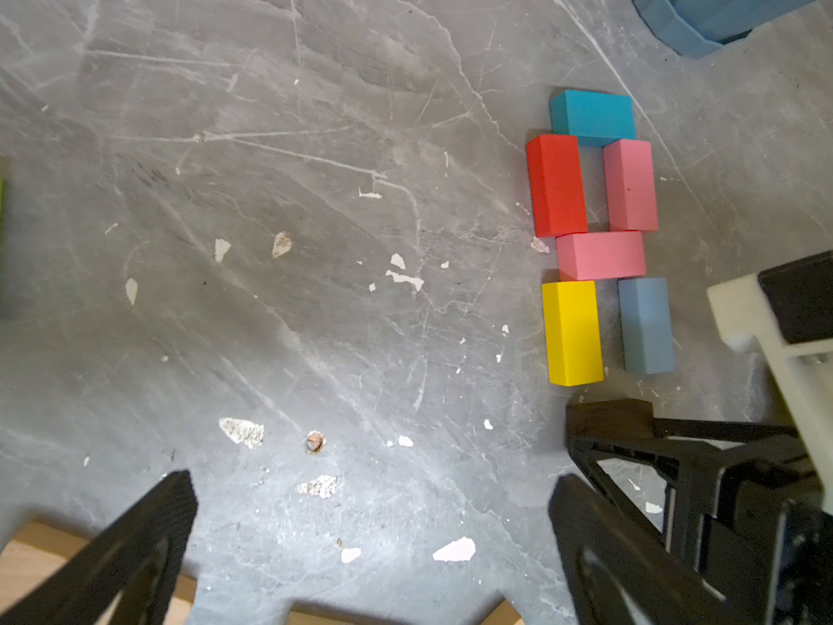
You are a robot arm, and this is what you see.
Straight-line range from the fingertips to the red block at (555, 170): 221 millimeters.
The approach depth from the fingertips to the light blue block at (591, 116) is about 208 millimeters.
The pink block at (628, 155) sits 257 millimeters from the camera.
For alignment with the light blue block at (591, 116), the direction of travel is right.
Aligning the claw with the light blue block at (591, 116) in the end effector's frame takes 153 millimeters right and 71 millimeters up.
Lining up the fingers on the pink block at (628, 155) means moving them 183 millimeters right and 48 millimeters up.
